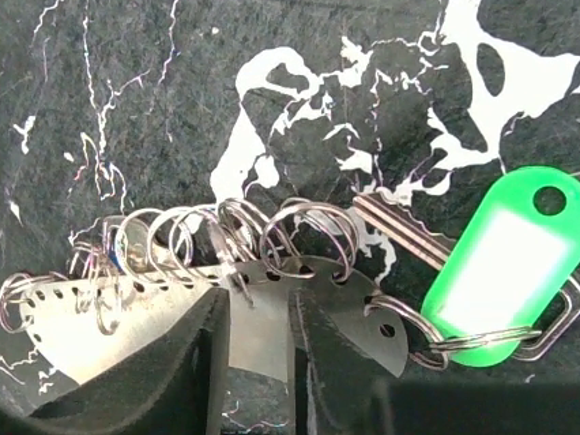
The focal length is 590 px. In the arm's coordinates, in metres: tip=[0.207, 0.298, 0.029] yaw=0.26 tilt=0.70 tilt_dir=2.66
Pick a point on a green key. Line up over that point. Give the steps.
Green key: pixel (508, 266)
Spot straight below the gripper: (276, 283)
Error right in the picture ≈ 0.058 m
Error up in the picture ≈ 0.022 m
Picture right, in the arm's axes = (cos(yaw), sin(yaw)) = (cos(0.26), sin(0.26)) = (0.966, 0.257)
Picture up, in the arm's axes = (-sin(yaw), cos(yaw)) = (-0.257, 0.966)
Move = error right · picture right + error up · picture up = 0.058 · (0.966, 0.257) + 0.022 · (-0.257, 0.966) = (0.050, 0.036) m
New position = tip + move = (0.207, 0.298) + (0.050, 0.036) = (0.257, 0.334) m
Distance to move = √(0.050² + 0.036²) = 0.062 m
Lined up already (within 0.02 m)? 0.062 ≥ 0.02, so no
